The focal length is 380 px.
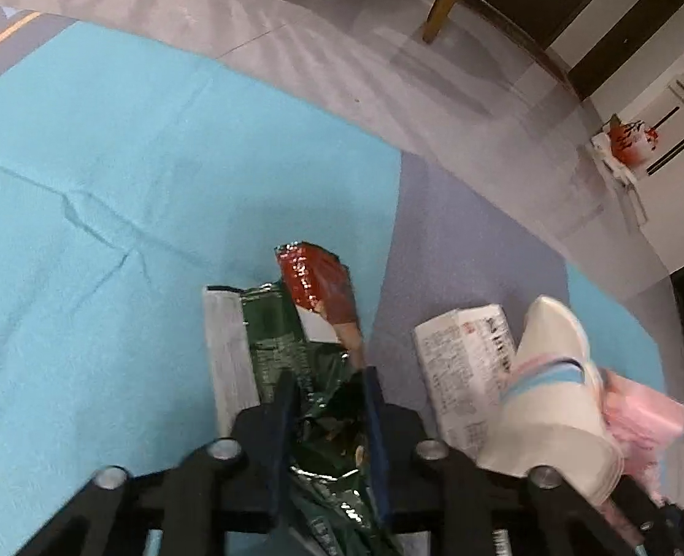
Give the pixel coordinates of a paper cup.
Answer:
(543, 382)

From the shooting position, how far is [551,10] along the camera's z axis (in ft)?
8.981

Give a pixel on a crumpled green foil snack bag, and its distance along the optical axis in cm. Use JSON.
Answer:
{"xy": [274, 333], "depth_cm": 11.8}

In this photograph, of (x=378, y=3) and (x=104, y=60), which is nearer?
(x=104, y=60)

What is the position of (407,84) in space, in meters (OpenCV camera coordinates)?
(0.196, -0.566, 0.990)

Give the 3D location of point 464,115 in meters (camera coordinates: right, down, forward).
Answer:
(0.388, -0.511, 1.064)

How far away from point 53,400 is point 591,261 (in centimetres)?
134.0

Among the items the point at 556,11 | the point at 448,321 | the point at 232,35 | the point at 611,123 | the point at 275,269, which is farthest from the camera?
the point at 556,11

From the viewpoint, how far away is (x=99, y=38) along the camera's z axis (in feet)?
0.548

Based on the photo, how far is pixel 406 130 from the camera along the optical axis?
0.854 metres

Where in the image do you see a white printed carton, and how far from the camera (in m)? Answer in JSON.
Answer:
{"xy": [457, 356], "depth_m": 0.169}

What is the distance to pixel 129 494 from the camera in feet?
0.195

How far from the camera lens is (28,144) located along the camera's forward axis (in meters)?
0.122

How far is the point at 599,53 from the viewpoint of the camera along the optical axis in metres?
2.654

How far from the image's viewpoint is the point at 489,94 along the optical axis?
1296mm

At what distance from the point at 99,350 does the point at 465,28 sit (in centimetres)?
237.1

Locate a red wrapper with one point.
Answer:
(314, 277)

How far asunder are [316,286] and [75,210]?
0.103 m

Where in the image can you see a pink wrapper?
(641,413)

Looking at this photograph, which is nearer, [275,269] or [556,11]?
[275,269]

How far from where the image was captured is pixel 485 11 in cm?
257.5

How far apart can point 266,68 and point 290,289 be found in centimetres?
79.4
